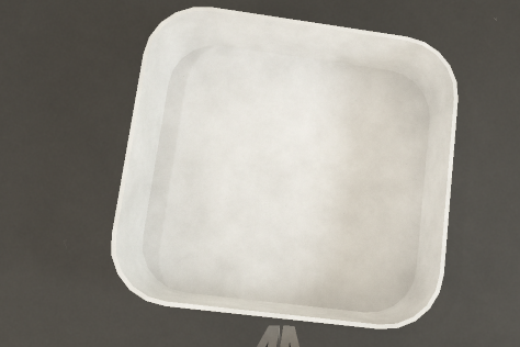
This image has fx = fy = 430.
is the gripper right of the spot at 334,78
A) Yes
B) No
B
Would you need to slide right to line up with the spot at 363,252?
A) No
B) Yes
B
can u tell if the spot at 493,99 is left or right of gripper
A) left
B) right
B
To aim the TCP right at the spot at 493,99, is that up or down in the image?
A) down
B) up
B
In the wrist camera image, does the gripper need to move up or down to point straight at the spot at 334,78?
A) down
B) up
B
